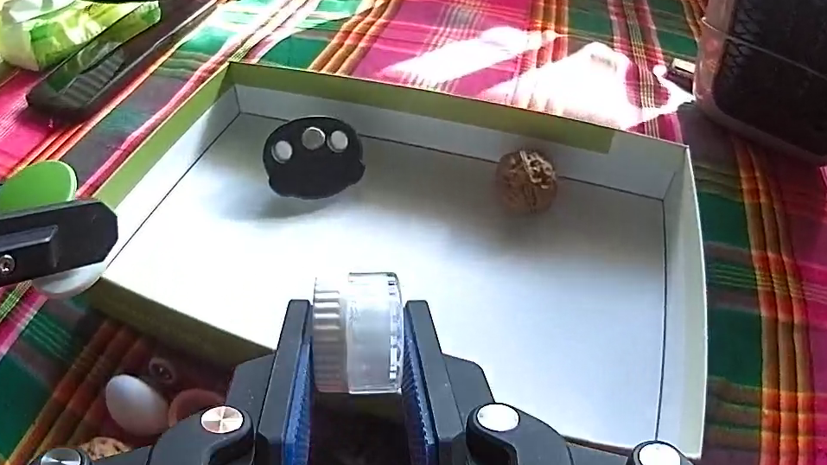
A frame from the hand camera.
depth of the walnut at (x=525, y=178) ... 22 cm
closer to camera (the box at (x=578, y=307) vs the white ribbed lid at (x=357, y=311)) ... The white ribbed lid
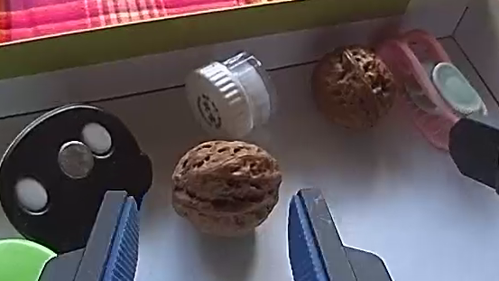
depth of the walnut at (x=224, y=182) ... 15 cm
